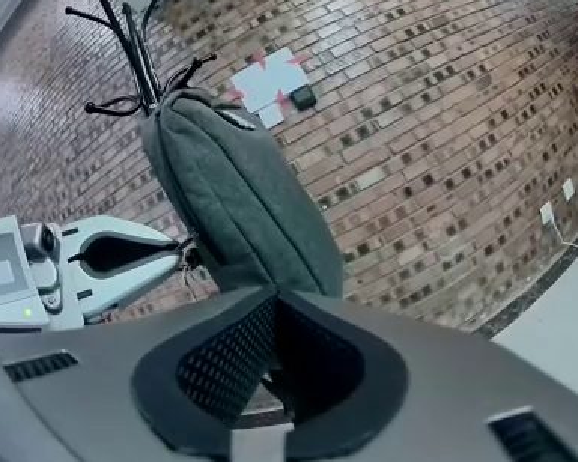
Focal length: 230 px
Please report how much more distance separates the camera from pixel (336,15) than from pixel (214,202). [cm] 48.8 cm.
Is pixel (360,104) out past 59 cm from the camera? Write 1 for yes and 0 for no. 1
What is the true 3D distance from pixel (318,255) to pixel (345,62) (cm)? 89.2 cm.
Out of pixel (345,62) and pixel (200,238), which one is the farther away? Pixel (345,62).
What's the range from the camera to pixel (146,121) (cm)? 26.6 cm.
